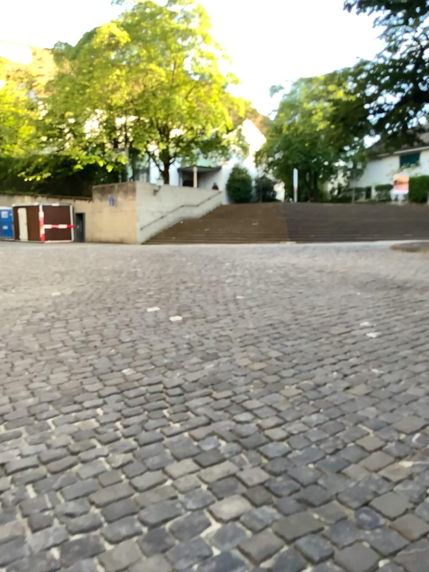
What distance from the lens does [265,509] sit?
6.61ft

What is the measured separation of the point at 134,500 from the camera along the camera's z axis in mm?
2082

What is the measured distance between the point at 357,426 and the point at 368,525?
86 cm

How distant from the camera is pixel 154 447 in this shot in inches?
100

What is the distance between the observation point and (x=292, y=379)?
11.3 feet

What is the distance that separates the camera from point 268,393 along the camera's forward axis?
323cm

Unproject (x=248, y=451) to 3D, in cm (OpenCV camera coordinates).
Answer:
(18, 91, 249)

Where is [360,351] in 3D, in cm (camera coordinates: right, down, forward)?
(125, 61, 400)

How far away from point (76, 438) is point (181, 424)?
1.98ft

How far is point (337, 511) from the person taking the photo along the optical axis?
2.00m

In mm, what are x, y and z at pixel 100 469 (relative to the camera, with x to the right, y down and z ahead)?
(-560, 938, 2322)

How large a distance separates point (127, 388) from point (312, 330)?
2097mm

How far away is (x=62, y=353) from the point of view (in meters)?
4.11

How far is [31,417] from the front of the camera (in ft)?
9.55

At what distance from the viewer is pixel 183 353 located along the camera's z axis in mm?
4082

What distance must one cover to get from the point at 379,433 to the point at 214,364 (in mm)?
1512

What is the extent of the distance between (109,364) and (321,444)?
194 cm
